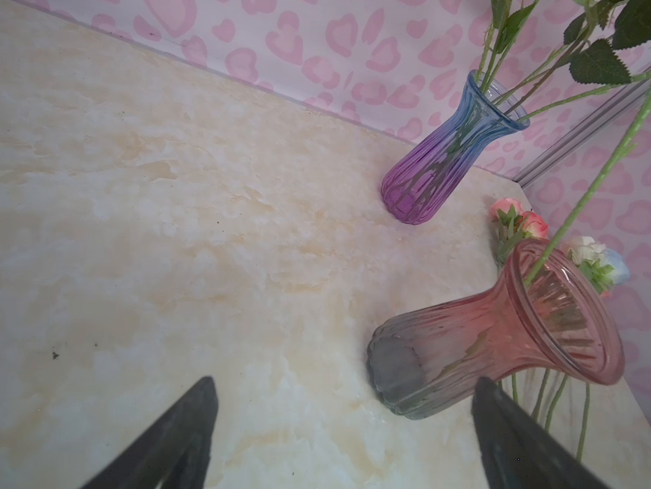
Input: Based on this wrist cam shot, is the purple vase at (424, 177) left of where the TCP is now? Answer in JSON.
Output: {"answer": false}
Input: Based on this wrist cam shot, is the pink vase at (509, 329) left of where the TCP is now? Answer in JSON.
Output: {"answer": false}
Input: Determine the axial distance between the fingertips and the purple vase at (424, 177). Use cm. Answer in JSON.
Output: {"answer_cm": 37.8}
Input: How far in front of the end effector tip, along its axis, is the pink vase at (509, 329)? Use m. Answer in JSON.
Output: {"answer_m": 0.095}
